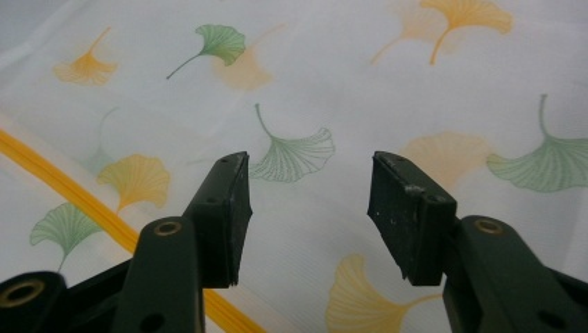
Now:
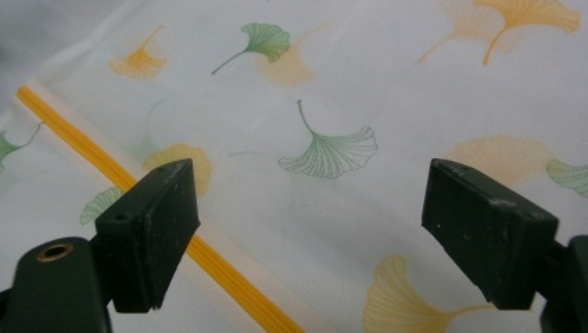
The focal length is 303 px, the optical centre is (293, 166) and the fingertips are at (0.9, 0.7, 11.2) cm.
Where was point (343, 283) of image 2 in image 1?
[305, 285]
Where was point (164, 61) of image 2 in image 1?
[114, 66]
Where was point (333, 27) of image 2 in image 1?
[288, 28]
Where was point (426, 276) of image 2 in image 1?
[382, 272]
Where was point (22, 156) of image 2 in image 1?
out of view
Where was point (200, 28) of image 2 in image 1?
[152, 30]
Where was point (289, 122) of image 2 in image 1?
[247, 127]
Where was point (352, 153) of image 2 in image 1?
[311, 155]
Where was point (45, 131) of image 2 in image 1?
out of view
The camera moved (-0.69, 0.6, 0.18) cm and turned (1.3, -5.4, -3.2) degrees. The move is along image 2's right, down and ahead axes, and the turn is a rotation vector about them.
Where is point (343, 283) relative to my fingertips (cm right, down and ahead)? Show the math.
Same point in image 1: (305, 285)
Lens distortion: small
Without the rotation = (305, 285) rotated by (-1.3, 5.4, 3.2) degrees = (327, 295)
Shift in x = 327 − 343 = -16 px
Pixels from centre = 327 − 293 = 34 px
Depth = (focal length × move right − pixels from centre × move ahead) ÷ shift = (303 × (-0.69) − 34 × 0.18) ÷ (-16) = (-209.07 − 6.12) ÷ (-16) = -215.19 ÷ (-16) = 13.4 cm
Right of the camera = (x − centre x) × depth ÷ focal length = (343 − 293) × 13.4 ÷ 303 = 2.2 cm
Down from the camera = (y − centre y) × depth ÷ focal length = (283 − 166) × 13.4 ÷ 303 = 5.2 cm
From the fingertips = (right, down, depth) − fingertips = (2.2, 5.2, 13.4) − (0.9, 0.7, 11.2) = (1.3, 4.5, 2.2) cm
Between the fingers? no
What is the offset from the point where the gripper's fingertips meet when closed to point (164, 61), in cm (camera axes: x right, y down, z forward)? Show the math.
Same point in image 1: (114, 66)
Lens distortion: small
Without the rotation = (114, 66) rotated by (-1.3, 5.4, 3.2) degrees = (157, 70)
Shift in y = 70 − 61 = 9 px, too small to triangulate
Depth ≈ 24.2 cm
Right of the camera = (x − centre x) × depth ÷ focal length = (164 − 293) × 24.2 ÷ 303 = -10.3 cm
Down from the camera = (y − centre y) × depth ÷ focal length = (61 − 166) × 24.2 ÷ 303 = -8.4 cm
From the fingertips = (right, down, depth) − fingertips = (-10.3, -8.4, 24.2) − (0.9, 0.7, 11.2) = (-11.2, -9.1, 13.0) cm
Between the fingers? no
